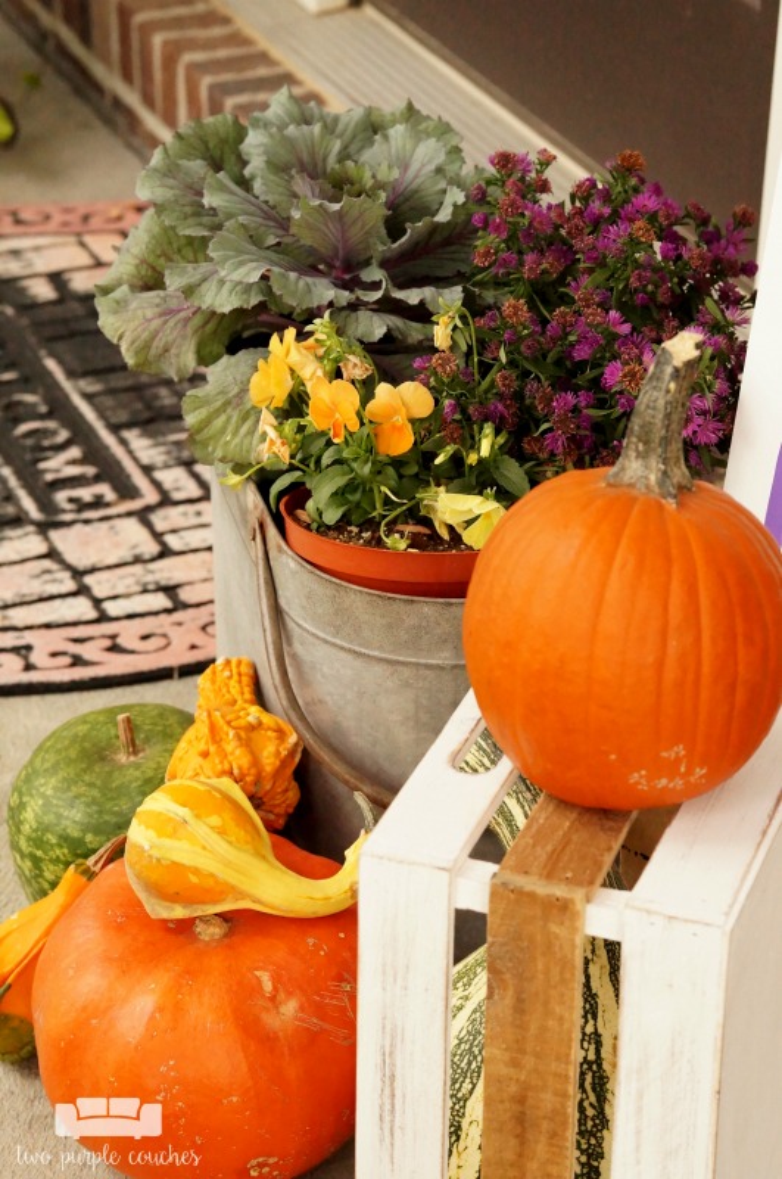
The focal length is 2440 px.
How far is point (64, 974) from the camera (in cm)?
174.6
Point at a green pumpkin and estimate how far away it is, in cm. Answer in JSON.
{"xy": [87, 787], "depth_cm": 195.0}
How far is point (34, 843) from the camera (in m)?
1.960
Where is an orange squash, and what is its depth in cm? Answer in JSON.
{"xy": [240, 742], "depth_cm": 190.5}
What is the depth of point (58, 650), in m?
2.369
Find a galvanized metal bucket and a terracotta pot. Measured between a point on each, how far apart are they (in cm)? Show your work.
Galvanized metal bucket: pixel (333, 665), depth ≈ 183.7 cm
Terracotta pot: pixel (377, 560), depth ≈ 176.2 cm
Offset in the image plane ≈ 8.5 cm
Depth offset = 183.7 − 176.2 = 7.5 cm
Total distance = √(offset in the image plane² + depth offset²) = √(8.5² + 7.5²) = 11.3 cm
